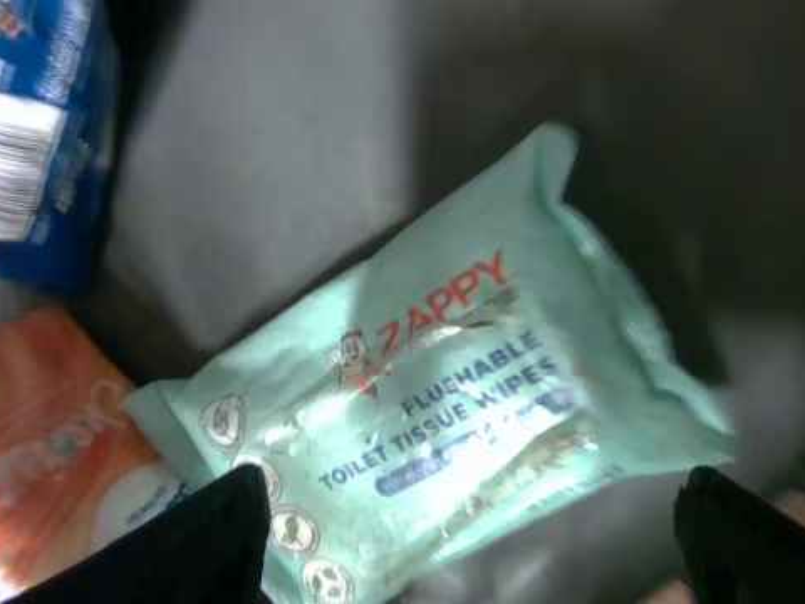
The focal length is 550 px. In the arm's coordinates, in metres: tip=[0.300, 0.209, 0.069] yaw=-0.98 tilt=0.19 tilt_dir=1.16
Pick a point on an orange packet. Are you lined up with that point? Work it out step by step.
Orange packet: pixel (51, 479)
Spot straight below the gripper: (475, 437)
Error right in the picture ~ -0.095 m
Error up in the picture ~ -0.014 m
Picture right, in the arm's axes = (cos(yaw), sin(yaw)) = (cos(-0.98), sin(-0.98)) = (0.557, -0.830)
Picture up, in the arm's axes = (-sin(yaw), cos(yaw)) = (0.830, 0.557)
Move = error right * picture right + error up * picture up = -0.095 * (0.557, -0.830) + (-0.014) * (0.830, 0.557) = (-0.065, 0.071) m
New position = tip + move = (0.300, 0.209) + (-0.065, 0.071) = (0.235, 0.280) m
Distance to move = sqrt((-0.065)**2 + 0.071**2) = 0.096 m
Lined up (within 0.02 m)? 0.096 >= 0.02, so no
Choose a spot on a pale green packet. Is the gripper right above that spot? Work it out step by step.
Pale green packet: pixel (463, 386)
Spot straight below the gripper: (475, 437)
Error right in the picture ~ -0.002 m
Error up in the picture ~ 0.011 m
Picture right, in the arm's axes = (cos(yaw), sin(yaw)) = (cos(-0.98), sin(-0.98)) = (0.557, -0.830)
Picture up, in the arm's axes = (-sin(yaw), cos(yaw)) = (0.830, 0.557)
Move = error right * picture right + error up * picture up = -0.002 * (0.557, -0.830) + 0.011 * (0.830, 0.557) = (0.008, 0.008) m
New position = tip + move = (0.300, 0.209) + (0.008, 0.008) = (0.308, 0.217) m
Distance to move = sqrt(0.008**2 + 0.008**2) = 0.011 m
Lined up (within 0.02 m)? 0.011 < 0.02, so yes
